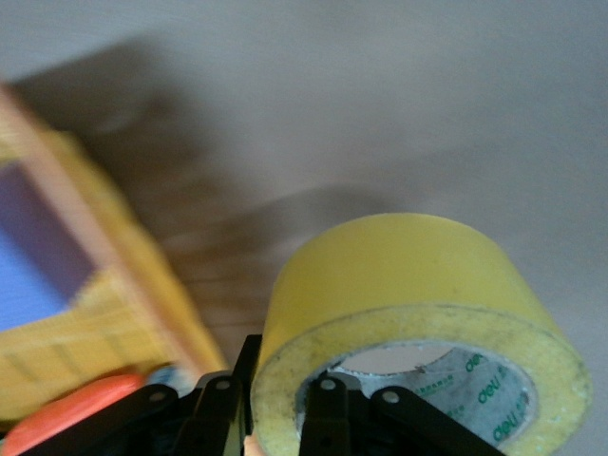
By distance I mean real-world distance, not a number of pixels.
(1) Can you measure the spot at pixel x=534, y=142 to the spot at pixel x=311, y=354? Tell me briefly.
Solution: ~15.5cm
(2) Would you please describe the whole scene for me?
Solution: A black gripper is at a yellow roll of tape with green printing on its inner core. To the left is a blurry yellow container with a brownish rim, holding blue and orange-red items. Both are on a plain grey surface, with shadows falling behind them.
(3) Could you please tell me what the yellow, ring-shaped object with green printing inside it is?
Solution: A roll of tape
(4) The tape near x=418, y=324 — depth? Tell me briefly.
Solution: Maybe 9.4cm.
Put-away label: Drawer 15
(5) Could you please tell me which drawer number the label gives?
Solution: Drawer 15
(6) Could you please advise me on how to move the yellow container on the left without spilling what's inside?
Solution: Support it on both sides and keep it level as you move it.
